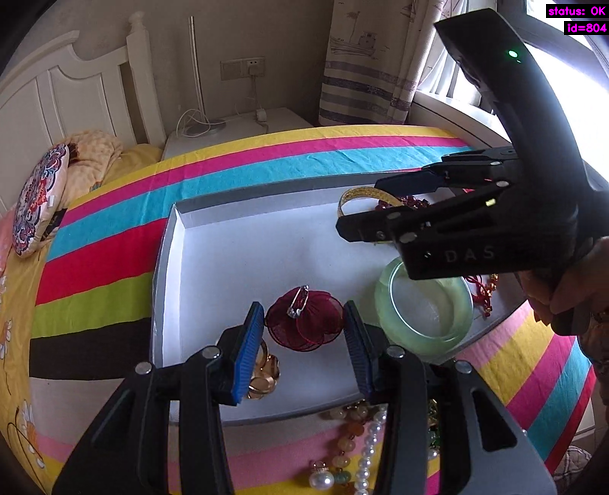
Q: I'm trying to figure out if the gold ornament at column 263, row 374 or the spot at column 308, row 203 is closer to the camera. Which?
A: Should be the gold ornament at column 263, row 374.
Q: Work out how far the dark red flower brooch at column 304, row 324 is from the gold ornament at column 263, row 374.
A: Best guess: 0.036 meters.
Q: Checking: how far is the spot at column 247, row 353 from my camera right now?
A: Looks like 0.084 meters.
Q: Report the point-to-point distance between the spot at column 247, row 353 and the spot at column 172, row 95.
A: Best guess: 0.967 meters.
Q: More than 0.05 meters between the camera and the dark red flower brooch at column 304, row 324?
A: Yes.
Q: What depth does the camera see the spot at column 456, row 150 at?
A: Its depth is about 0.361 meters.
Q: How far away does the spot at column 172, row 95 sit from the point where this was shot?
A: 0.642 meters.
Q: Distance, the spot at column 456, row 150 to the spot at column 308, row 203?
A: 0.365 meters
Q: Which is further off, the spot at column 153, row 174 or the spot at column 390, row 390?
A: The spot at column 153, row 174 is further away.
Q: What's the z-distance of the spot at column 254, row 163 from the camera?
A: Roughly 0.275 meters from the viewpoint.
